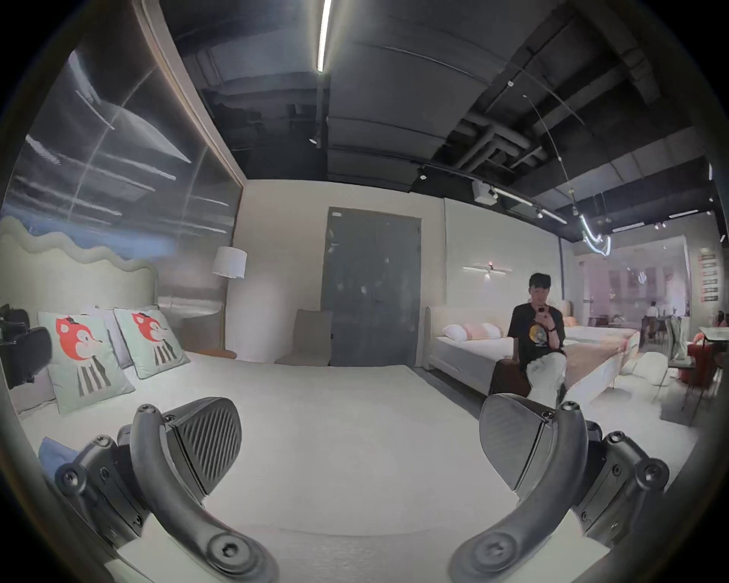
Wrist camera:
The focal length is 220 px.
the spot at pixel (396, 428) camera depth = 0.64 metres
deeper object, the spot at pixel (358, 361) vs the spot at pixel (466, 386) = The spot at pixel (358, 361)
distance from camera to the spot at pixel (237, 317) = 2.64 metres
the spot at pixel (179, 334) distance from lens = 1.54 metres
